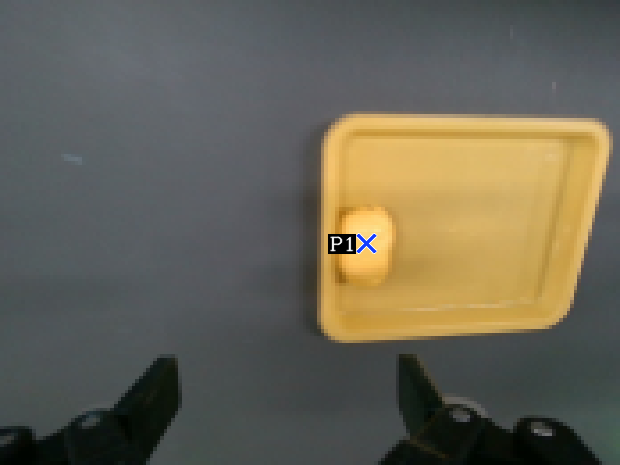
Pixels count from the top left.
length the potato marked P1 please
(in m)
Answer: About 0.087 m.
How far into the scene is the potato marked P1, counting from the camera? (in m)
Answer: About 0.391 m.
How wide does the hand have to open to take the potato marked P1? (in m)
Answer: About 0.060 m.
